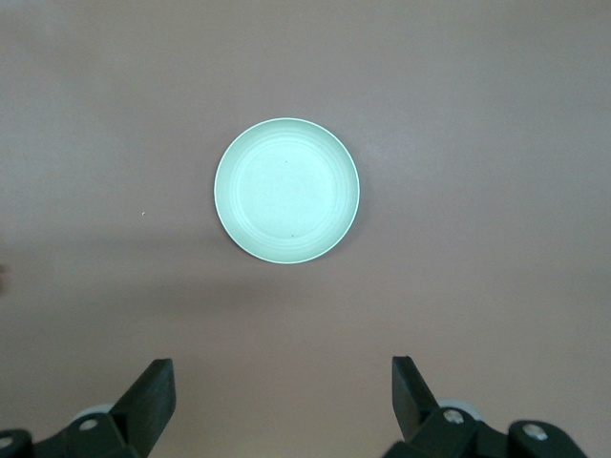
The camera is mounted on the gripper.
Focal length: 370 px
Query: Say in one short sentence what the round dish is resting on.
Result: The round dish is resting on a plain, flat surface.
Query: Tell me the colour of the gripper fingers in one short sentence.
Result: The gripper fingers are black.
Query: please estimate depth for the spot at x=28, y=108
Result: 22.4 inches, roughly.
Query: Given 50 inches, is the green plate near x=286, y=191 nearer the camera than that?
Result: yes
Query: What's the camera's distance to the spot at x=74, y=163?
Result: It's 22.8 inches away.
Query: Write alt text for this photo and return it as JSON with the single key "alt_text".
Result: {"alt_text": "A round, pale mint-green plate on a plain greyish-beige surface, with two black gripper fingers at the bottom of the view."}
